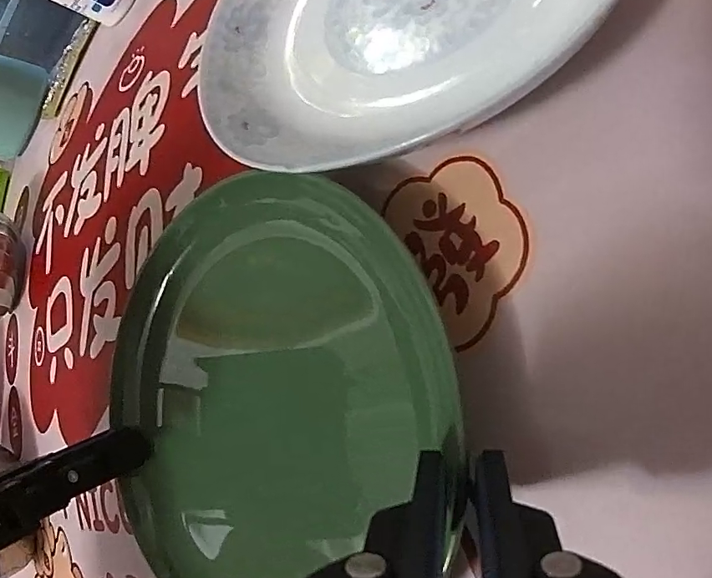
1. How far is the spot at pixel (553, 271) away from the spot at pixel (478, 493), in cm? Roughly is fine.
Around 6 cm, point to point.
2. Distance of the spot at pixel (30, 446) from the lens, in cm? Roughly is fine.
Depth: 35 cm.
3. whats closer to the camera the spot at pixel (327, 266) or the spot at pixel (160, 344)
It looks like the spot at pixel (327, 266) is nearer.
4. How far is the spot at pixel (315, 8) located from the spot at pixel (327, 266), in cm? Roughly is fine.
About 12 cm.
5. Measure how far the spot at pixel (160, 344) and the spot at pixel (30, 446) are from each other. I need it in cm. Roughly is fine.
Estimated: 26 cm.
